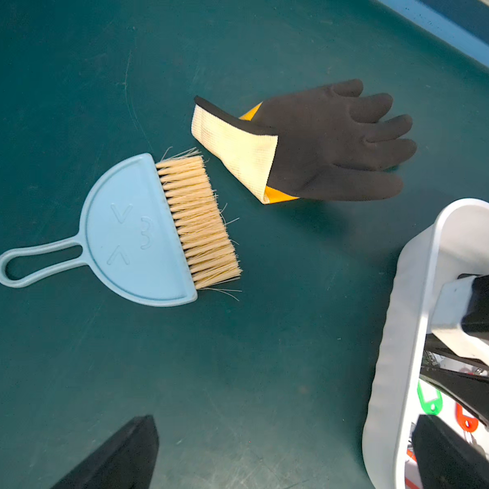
Query: With a tolerance of 2 inches, is the gripper pointed at the light-blue hand brush located at x=144, y=236?
Result: Nope
Query: Would you say the box located at x=390, y=338 is less than 12 inches from the gripper's fingertips?
Result: Yep
Query: How far must the fingertips go to be at the black glove located at x=330, y=144, in inches? Leave out the unit.
Result: 8.7
